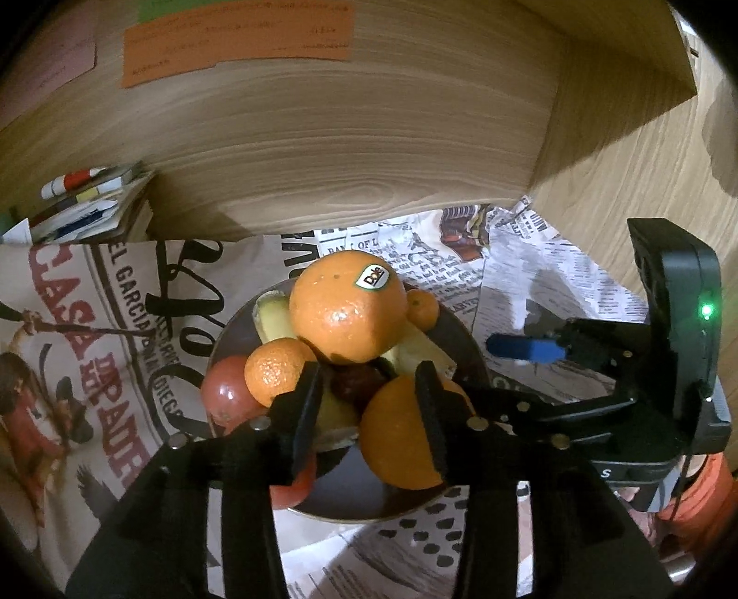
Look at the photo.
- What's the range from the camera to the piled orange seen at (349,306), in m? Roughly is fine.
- About 0.14m from the camera.
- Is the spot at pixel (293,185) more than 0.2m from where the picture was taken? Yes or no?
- Yes.
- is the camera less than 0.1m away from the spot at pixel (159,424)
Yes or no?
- No.
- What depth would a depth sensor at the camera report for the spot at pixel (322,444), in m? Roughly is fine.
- That's 0.14m.
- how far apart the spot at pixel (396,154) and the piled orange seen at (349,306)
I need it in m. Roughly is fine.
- ~0.22m
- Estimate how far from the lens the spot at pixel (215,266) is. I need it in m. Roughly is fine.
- It's about 0.22m away.
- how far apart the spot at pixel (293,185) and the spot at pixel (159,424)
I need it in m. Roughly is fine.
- The distance is about 0.24m.
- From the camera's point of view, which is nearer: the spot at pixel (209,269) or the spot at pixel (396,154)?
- Going with the spot at pixel (209,269).
